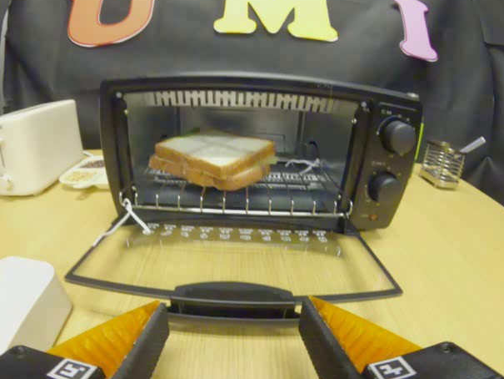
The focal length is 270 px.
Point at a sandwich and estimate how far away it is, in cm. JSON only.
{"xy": [212, 159], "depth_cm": 25.6}
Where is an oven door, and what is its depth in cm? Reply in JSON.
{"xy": [233, 261], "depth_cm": 25.4}
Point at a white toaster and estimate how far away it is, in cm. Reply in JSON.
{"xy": [31, 146], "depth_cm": 34.7}
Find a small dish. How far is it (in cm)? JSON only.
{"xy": [85, 173], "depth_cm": 44.7}
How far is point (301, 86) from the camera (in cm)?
21.5
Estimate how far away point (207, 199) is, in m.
0.298
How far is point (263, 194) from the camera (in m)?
0.300
